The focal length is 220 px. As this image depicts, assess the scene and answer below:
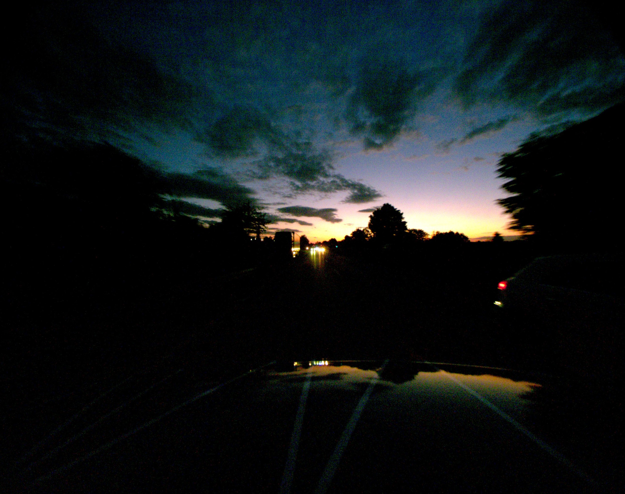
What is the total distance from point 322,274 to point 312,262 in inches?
424

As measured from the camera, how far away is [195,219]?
27.2m

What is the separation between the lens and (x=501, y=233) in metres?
34.2

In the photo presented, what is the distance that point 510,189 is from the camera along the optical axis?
20.7 meters

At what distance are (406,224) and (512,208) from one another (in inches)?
1689

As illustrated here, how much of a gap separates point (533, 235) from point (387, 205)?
4140 centimetres

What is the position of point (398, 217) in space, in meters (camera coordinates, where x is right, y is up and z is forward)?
(22.63, 8.53, 58.83)

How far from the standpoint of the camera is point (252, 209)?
138 feet

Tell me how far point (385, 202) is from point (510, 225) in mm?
40879

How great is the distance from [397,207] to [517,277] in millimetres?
63321

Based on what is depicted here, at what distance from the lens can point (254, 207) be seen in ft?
138

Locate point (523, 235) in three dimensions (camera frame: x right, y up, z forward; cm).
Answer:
(2085, 135, 2182)

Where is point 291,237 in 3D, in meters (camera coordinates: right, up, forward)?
(-3.09, 1.59, 29.87)

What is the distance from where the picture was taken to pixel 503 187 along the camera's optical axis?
20.6 meters

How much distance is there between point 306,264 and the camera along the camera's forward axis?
70.5 feet

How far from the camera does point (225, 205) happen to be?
39.3 metres

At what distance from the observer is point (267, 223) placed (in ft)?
141

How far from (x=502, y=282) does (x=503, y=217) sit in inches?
1003
